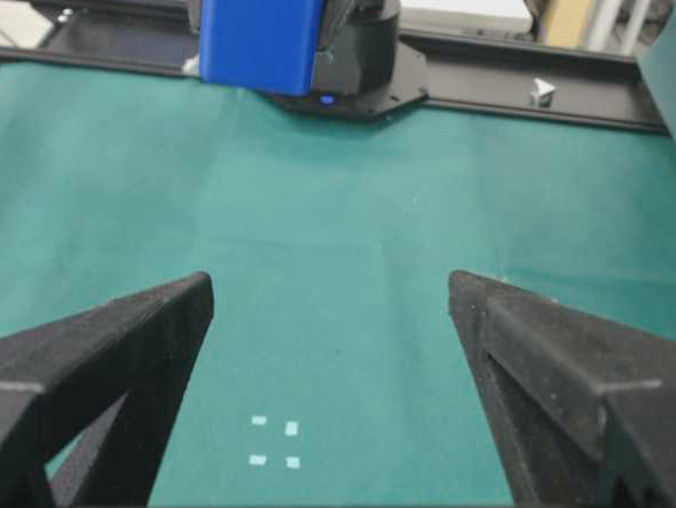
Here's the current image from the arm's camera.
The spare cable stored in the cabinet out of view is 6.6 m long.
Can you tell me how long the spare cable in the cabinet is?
The spare cable in the cabinet is 6.6 m long.

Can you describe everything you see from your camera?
I see a green cloth-like surface with four small pale marks arranged in a square near the bottom of the view. Two dark gripper fingers reach in from the left and right sides. At the far edge there is a black rail, a dark round base and a bright blue blocky object in front of it, with some clutter beyond.

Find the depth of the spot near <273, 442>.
45.9 cm

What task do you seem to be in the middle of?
It isn't clear from this one view, but it may be a tabletop pick-and-place task.

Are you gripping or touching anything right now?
No, my gripper fingers are open and there is nothing between them.

